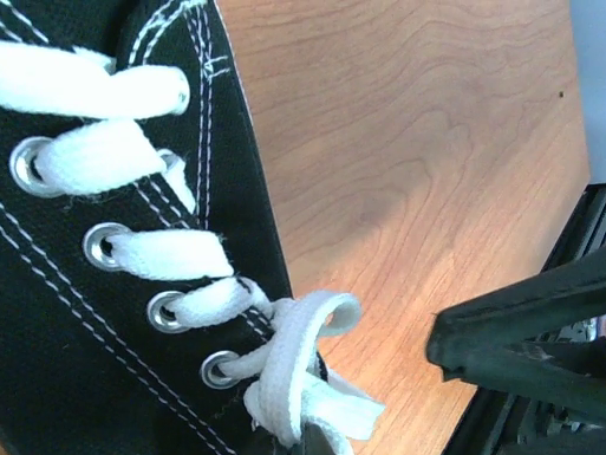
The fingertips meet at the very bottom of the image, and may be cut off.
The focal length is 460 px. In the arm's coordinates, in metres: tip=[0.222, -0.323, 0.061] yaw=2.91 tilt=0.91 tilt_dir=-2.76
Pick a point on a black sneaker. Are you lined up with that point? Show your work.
Black sneaker: at (97, 254)
Going straight down, the gripper lands at: (160, 412)
Error right in the picture ≈ -0.036 m
Error up in the picture ≈ 0.039 m
Picture right, in the arm's axes = (cos(yaw), sin(yaw)) = (cos(2.91), sin(2.91)) = (-0.973, 0.230)
Picture up, in the arm's axes = (-sin(yaw), cos(yaw)) = (-0.230, -0.973)
Move = error right · picture right + error up · picture up = -0.036 · (-0.973, 0.230) + 0.039 · (-0.230, -0.973) = (0.026, -0.046) m
Target = tip + move = (0.222, -0.323) + (0.026, -0.046) = (0.248, -0.369) m
Length of the move = √(0.026² + (-0.046)²) = 0.053 m
Lined up (within 0.02 m)? 0.053 ≥ 0.02, so no
